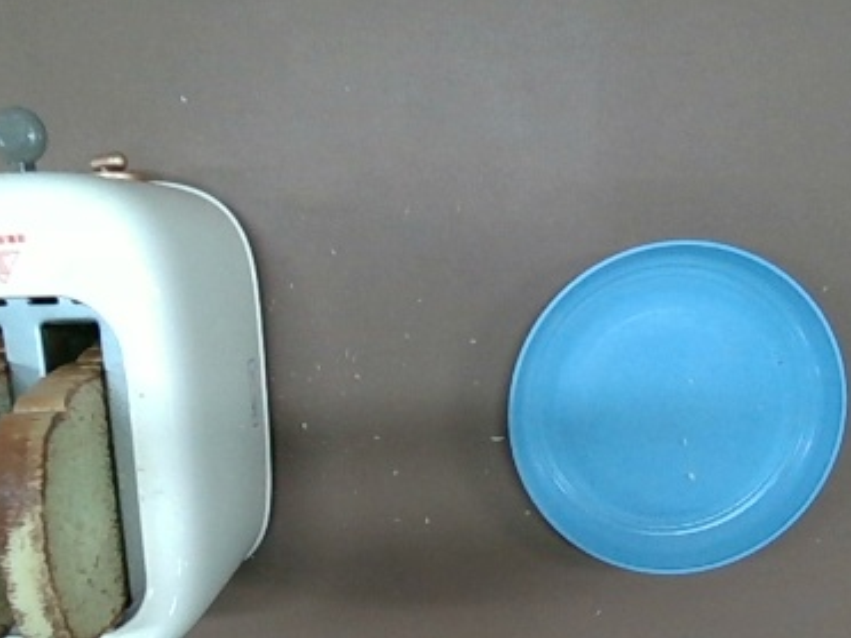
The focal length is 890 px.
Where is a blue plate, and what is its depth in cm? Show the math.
Pixel: (678, 399)
Edges: (508, 407), (845, 407)
Apparent size = 845 - 508 = 337 px
True size ~ 19.8 cm
Depth = focal length * true size / apparent size = 890 * 19.8 / 337 = 52.3 cm
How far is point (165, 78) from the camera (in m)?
0.500
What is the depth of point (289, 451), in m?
0.546
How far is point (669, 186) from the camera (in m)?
0.515
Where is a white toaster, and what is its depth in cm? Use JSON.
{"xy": [58, 261], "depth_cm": 36.2}
